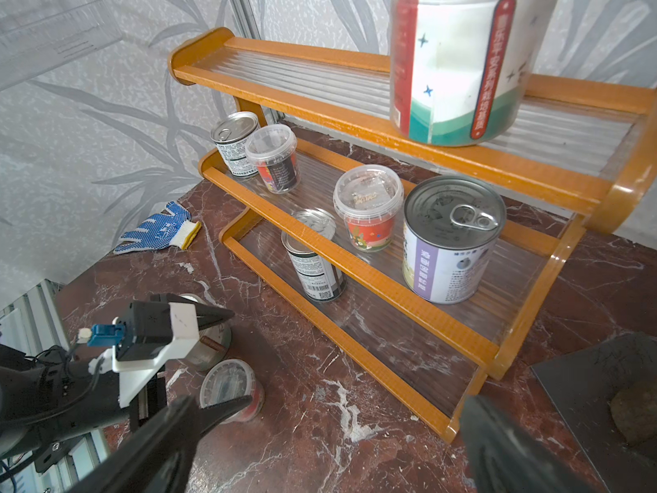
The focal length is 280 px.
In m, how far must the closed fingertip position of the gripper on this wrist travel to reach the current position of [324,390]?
0.320

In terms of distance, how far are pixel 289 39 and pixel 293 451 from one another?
78.8 cm

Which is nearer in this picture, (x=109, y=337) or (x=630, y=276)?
(x=109, y=337)

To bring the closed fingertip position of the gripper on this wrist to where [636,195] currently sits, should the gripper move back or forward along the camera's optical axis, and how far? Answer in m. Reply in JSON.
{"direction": "forward", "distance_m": 0.025}

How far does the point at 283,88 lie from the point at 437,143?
0.186 metres

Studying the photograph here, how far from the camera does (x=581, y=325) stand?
36.5 centimetres

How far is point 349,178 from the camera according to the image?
293 mm

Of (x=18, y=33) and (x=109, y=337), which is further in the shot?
(x=18, y=33)

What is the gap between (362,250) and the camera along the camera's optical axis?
31.3 cm

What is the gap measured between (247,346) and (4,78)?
2.020ft

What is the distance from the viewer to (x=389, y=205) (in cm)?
25.9

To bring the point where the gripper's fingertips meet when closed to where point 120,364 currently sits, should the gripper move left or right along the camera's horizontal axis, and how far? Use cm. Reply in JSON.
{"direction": "left", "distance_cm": 17.3}

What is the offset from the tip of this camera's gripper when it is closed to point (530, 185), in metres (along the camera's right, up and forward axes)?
(0.108, 0.081, 0.053)

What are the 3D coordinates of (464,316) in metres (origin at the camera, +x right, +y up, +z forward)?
(0.125, -0.060, 0.255)

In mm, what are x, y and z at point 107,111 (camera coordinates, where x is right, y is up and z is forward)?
(-483, 274, 609)

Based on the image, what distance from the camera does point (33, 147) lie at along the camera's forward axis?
0.550 metres

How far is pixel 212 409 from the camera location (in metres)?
0.251

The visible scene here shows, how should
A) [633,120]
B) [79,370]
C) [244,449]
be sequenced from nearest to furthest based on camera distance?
[633,120] → [79,370] → [244,449]

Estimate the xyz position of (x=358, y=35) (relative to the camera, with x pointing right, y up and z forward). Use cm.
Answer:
(6.0, 39.4, 55.7)

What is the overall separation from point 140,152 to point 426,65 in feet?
2.458

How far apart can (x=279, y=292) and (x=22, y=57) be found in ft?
1.978

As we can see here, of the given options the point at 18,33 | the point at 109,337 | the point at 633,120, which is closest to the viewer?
the point at 633,120

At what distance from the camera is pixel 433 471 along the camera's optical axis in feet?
1.025

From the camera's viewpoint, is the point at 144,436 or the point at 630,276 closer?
the point at 144,436

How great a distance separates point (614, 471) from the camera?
11.10 inches

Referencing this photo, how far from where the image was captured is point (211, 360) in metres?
0.425

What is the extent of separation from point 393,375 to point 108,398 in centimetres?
30.0
